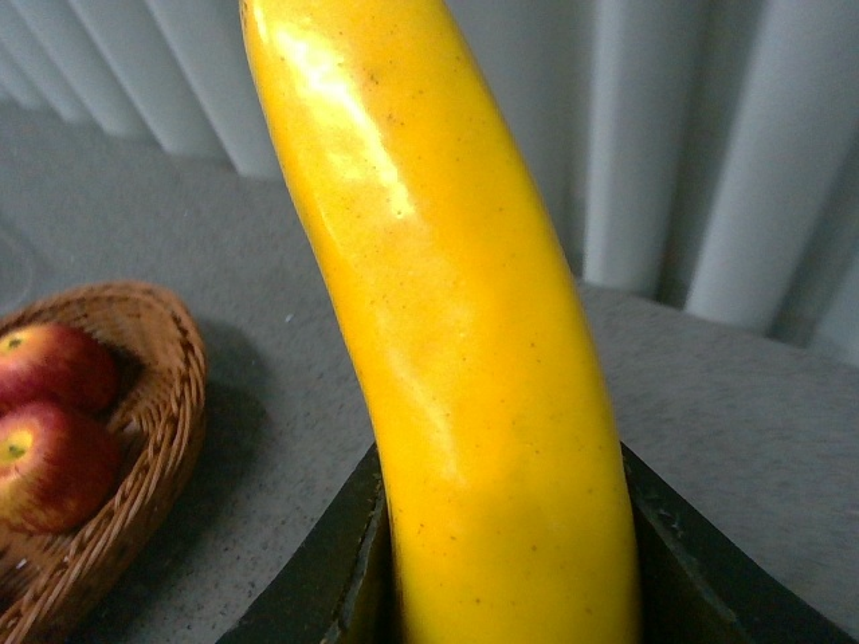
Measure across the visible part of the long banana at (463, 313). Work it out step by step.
Actual size ≈ 3.5 cm
Endpoints: (347, 345), (574, 284)
Size in pixels = √((574 - 347)² + (345 - 284)²) = 235 px
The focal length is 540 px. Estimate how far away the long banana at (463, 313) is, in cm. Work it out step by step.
Depth = focal length × actual size / size in pixels = 540 × 3.5 / 235 = 8.0 cm
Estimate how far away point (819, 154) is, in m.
0.247
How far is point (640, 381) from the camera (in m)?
0.306
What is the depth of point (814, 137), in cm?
24.1
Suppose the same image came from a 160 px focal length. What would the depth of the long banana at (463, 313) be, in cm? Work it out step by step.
Depth = focal length × actual size / size in pixels = 160 × 3.5 / 235 = 2.4 cm
